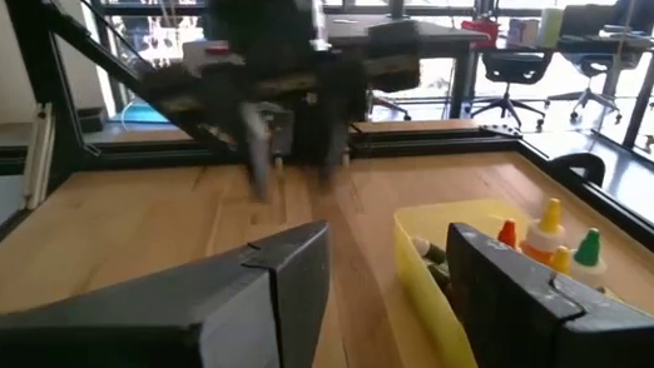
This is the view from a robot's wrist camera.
Operator: Depth comparison between the spot at pixel <378, 288> and the spot at pixel <6, 41>: which is farther?
Robot: the spot at pixel <6, 41>
Operator: Along the viewing direction, how far away is the tray @ <430, 281>? (Unit: cm) Round it. Spell it out.
Robot: thirty-one centimetres
Operator: In the actual world, the tray @ <430, 281> is how far from the spot at pixel <252, 207>? (Unit: cm) Round it. Spell it out.
Robot: twenty-nine centimetres
Operator: Quick check: how far is the spot at pixel <550, 11> from the spot at pixel <6, 41>? (Unit: cm) Round it. Spell it out.
Robot: three hundred seventy-nine centimetres
